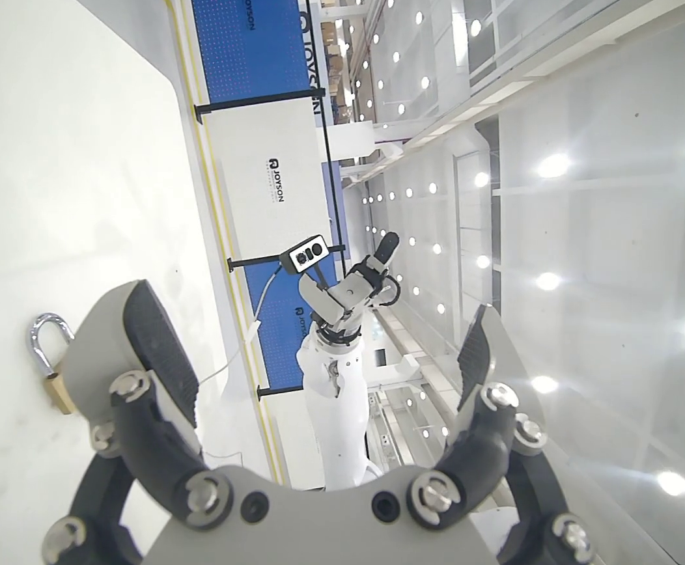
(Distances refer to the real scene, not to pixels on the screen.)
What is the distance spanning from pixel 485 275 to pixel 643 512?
14.889 ft

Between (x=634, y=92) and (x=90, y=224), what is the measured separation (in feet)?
21.276

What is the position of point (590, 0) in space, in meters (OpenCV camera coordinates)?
(3.412, -3.870, 4.035)

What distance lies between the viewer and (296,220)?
125.63 inches

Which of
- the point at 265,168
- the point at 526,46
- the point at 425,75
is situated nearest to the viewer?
the point at 265,168

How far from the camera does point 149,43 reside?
1969 mm

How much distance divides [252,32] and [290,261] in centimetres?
325.3

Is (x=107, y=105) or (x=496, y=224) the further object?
(x=496, y=224)

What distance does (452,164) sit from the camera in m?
6.500

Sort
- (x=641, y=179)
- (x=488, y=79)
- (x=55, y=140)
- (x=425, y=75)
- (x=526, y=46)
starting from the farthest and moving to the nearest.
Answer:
(x=425, y=75) > (x=488, y=79) > (x=526, y=46) > (x=641, y=179) > (x=55, y=140)

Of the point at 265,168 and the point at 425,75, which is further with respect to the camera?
the point at 425,75

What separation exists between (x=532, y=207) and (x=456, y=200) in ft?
4.633

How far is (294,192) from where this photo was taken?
311.1cm

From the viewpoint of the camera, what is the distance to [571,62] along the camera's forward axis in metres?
4.761

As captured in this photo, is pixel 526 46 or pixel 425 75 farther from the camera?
pixel 425 75

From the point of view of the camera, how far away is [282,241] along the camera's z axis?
3.255 m

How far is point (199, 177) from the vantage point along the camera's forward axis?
8.921ft

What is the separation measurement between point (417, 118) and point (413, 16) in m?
1.850

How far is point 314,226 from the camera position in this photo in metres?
3.223

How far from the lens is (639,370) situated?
15.127 ft

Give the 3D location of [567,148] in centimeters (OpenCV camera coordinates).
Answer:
(367.1, -218.3, 510.7)

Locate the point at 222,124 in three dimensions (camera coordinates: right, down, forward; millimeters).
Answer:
(-1143, -1505, 2912)

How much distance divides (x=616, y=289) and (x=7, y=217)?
646.9 cm
